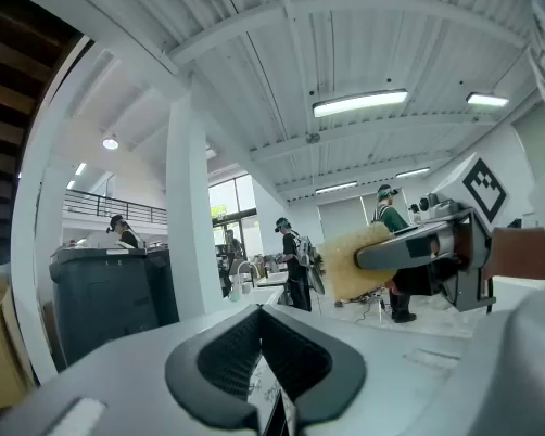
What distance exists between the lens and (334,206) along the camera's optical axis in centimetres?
558.5

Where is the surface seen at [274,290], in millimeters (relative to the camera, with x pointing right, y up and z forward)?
(22, -750, 1606)

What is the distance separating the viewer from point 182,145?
1.042m

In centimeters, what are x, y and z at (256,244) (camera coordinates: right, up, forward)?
(-52.0, -88.2, 534.5)

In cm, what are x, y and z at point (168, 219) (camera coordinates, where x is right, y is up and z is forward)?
(-69.7, -0.5, 98.5)

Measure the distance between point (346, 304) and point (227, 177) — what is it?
204.89 inches

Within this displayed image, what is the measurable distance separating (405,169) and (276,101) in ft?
14.958

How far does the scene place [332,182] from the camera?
4455mm

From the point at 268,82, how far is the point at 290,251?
212.8 centimetres

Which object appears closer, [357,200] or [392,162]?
[392,162]

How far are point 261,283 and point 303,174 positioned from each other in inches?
122.26

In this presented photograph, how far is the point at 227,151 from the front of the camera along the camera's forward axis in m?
2.189

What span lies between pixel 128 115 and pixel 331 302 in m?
6.412

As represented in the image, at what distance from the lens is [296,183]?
4540 millimetres

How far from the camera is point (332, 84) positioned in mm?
1599

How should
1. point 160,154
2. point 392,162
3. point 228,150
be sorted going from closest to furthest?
point 228,150
point 392,162
point 160,154

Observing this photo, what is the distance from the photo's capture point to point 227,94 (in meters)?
1.576

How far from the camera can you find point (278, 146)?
105.21 inches

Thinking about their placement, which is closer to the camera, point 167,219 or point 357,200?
point 167,219

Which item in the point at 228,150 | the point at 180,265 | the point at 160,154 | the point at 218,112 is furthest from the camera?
the point at 160,154

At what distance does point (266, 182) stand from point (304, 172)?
3.676 feet

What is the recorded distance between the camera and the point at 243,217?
18.048 feet
